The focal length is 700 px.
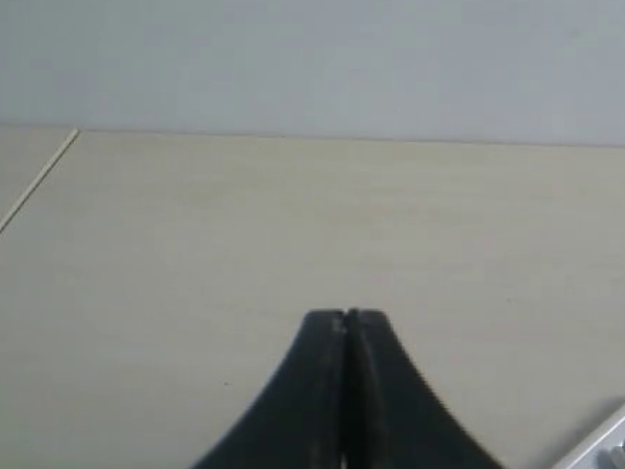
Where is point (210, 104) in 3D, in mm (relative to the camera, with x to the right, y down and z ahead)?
(-109, -139, 745)

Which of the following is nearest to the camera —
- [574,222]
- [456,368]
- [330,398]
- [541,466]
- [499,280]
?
[330,398]

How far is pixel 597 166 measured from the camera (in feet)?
2.283

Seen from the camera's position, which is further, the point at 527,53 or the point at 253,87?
the point at 253,87

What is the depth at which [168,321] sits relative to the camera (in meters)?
0.545

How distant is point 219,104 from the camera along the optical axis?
0.744 meters

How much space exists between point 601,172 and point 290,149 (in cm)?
32.0

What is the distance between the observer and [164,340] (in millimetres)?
530

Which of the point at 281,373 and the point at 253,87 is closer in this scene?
the point at 281,373

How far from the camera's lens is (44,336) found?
21.23 inches

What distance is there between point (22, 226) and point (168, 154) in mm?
164

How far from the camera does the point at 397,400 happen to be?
88 mm

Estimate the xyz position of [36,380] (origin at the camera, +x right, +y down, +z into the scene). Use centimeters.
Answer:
(-19.0, 9.9, 50.6)

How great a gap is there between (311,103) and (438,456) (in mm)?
671

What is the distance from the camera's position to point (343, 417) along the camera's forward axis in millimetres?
100

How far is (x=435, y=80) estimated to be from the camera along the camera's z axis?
2.268 feet

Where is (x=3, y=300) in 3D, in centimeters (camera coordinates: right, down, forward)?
(-24.2, 5.1, 57.3)

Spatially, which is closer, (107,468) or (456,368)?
(107,468)

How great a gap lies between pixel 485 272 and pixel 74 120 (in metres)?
0.482

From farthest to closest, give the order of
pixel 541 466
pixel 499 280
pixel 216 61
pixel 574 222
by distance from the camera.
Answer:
pixel 216 61 > pixel 574 222 > pixel 499 280 > pixel 541 466

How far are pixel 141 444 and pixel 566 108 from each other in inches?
19.83

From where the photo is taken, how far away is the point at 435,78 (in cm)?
69.0

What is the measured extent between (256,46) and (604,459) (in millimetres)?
477
